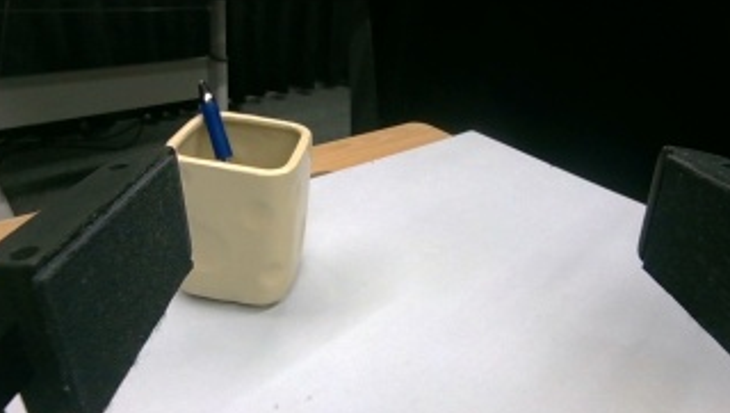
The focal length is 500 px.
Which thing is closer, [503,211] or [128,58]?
[503,211]

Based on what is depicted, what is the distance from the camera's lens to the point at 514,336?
0.345 metres

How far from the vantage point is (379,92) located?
5.232 feet

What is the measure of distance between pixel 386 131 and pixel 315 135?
1.585 metres

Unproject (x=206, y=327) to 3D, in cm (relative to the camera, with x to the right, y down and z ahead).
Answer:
(-10.1, 7.7, 32.3)

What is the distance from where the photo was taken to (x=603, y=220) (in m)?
0.508

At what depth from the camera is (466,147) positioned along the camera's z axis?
0.647 m

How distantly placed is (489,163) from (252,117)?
35.0 cm

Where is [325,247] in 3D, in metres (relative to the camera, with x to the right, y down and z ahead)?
(-0.033, 0.034, 0.415)

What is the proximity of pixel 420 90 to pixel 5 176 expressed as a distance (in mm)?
1404

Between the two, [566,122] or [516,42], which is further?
[516,42]

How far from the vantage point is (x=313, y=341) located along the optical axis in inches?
12.74

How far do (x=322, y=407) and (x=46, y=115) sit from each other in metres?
1.597

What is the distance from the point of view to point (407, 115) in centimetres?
158.2

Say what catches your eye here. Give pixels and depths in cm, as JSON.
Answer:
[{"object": "cup", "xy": [240, 211], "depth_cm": 29.6}]

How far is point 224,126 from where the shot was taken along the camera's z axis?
13.83 inches

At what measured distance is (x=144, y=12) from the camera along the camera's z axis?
1925 millimetres
